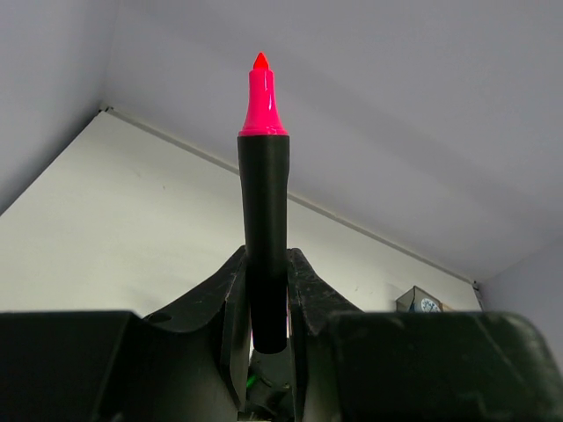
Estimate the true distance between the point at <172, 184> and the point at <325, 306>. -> About 65.6 centimeters.
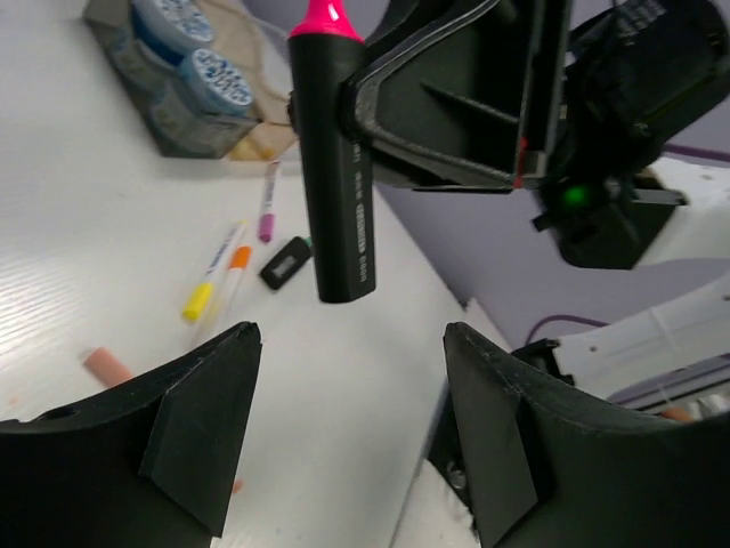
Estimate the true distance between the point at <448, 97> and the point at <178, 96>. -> About 29.9 centimeters.
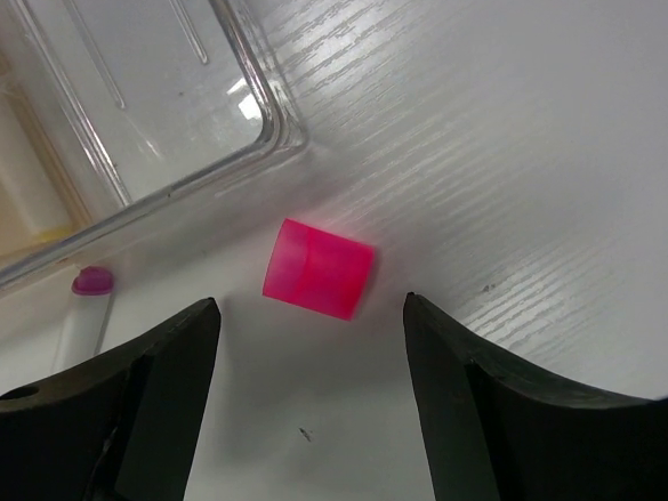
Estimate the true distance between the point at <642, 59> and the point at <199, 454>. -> About 20.2 centimeters.
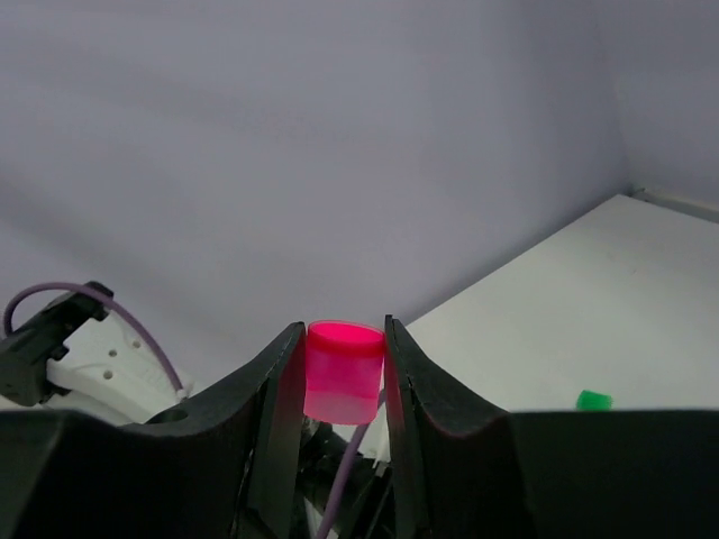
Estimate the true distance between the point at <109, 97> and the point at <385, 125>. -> About 37.5 centimeters.
